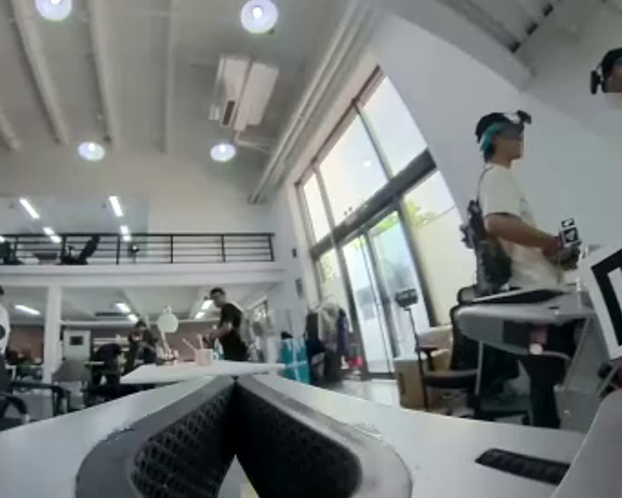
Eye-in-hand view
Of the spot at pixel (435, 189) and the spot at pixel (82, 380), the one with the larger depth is the spot at pixel (435, 189).
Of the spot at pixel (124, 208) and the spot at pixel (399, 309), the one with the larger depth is the spot at pixel (124, 208).
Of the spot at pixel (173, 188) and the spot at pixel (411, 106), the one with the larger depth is the spot at pixel (173, 188).
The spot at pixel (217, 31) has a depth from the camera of 11.8 feet.
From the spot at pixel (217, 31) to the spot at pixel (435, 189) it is 13.3 feet.
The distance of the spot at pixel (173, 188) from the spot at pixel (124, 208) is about 4.1 feet.
